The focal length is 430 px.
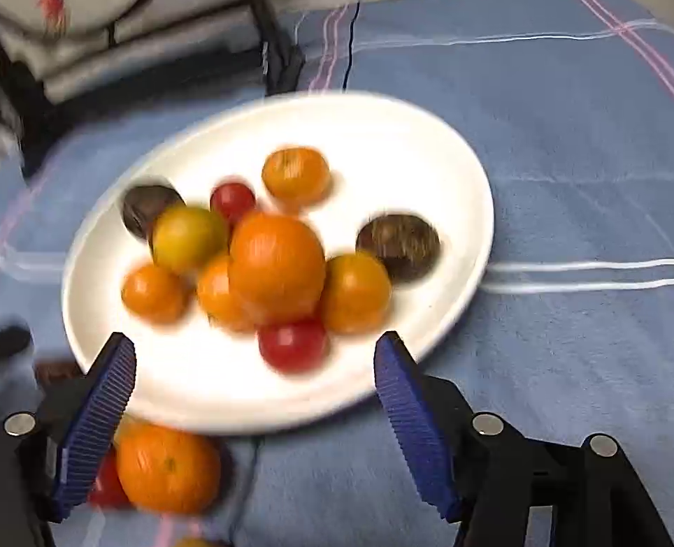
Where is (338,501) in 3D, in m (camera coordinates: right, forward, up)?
(0.004, 0.158, -0.093)

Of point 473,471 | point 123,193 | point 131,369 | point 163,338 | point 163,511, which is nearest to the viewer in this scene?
point 473,471

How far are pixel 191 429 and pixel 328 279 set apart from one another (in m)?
0.086

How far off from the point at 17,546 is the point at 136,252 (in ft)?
0.841

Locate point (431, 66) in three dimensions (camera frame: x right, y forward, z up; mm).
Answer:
(97, 370, 192)

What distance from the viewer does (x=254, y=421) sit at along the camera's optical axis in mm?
152

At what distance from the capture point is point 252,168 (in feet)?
1.003

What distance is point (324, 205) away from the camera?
268 mm

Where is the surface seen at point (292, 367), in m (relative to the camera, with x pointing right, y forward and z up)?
(-0.018, 0.183, -0.041)

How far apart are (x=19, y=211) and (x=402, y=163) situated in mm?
402

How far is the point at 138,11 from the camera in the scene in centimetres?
33.9

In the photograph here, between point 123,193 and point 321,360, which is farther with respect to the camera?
point 123,193

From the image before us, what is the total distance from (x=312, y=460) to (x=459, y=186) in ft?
0.517

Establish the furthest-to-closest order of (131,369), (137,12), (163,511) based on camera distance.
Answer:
(137,12), (163,511), (131,369)

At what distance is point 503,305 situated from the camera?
0.661 feet

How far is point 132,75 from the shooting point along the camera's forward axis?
0.399m

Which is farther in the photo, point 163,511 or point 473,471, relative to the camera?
point 163,511

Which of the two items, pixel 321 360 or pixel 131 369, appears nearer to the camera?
pixel 131 369

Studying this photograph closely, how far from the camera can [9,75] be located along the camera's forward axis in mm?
379

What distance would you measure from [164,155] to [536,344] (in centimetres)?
28.4

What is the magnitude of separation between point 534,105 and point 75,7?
456 millimetres

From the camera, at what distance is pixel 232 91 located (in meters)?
0.429

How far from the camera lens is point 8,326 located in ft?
0.495
